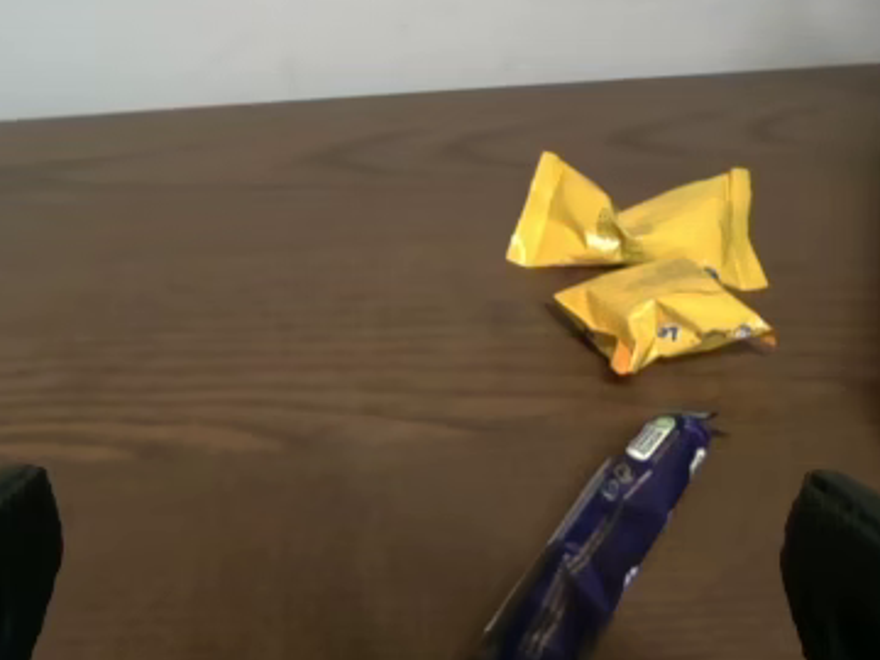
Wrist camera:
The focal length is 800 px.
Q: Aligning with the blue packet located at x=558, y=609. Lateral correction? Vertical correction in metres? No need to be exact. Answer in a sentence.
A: You'd go 0.04 meters right and 0.13 meters down.
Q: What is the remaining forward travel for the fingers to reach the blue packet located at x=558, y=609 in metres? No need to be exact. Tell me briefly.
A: 0.09 meters ahead.
